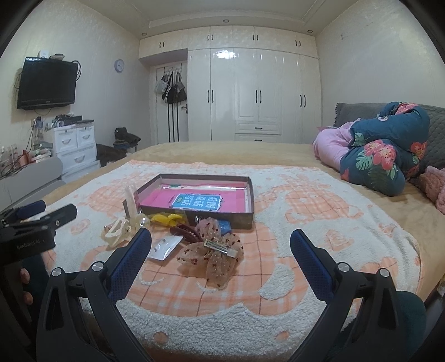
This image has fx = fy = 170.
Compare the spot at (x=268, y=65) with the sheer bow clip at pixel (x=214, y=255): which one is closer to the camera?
sheer bow clip at pixel (x=214, y=255)
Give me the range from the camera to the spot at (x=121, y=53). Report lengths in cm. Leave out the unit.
183
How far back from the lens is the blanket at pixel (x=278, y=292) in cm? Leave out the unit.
18
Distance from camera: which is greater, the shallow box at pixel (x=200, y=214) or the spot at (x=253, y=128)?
spot at (x=253, y=128)
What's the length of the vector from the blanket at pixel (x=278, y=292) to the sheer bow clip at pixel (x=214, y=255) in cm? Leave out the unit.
10
